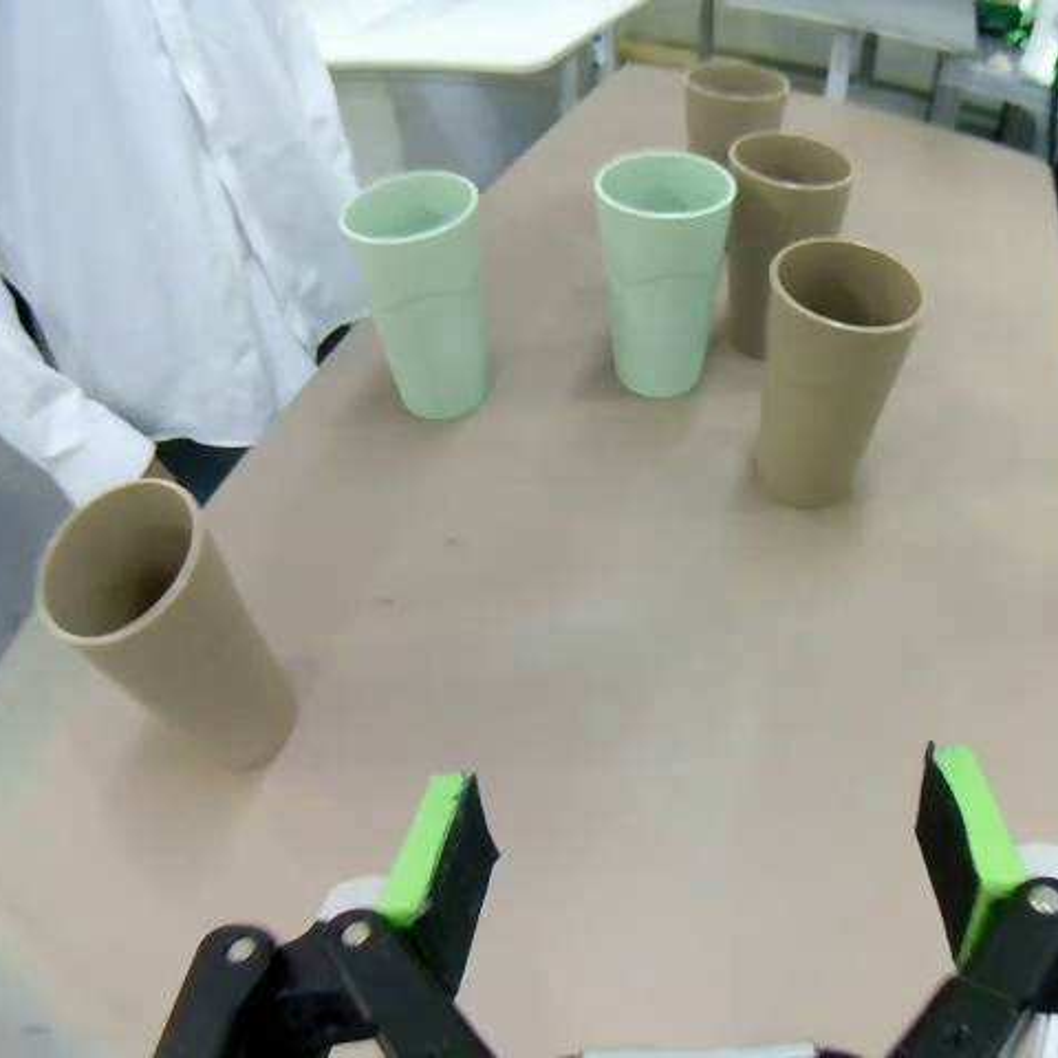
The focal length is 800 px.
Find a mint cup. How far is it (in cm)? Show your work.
Location: (660, 270)
Edges: (607, 275), (719, 275)
Apparent size = 719 − 607 = 112 px
Actual size ≈ 7.3 cm
Depth = focal length × actual size ÷ apparent size = 800 × 7.3 ÷ 112 = 52.1 cm
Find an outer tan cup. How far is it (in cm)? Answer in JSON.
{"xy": [735, 100], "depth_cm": 56.6}
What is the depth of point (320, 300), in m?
0.767
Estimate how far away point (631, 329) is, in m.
0.536
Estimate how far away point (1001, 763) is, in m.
0.413
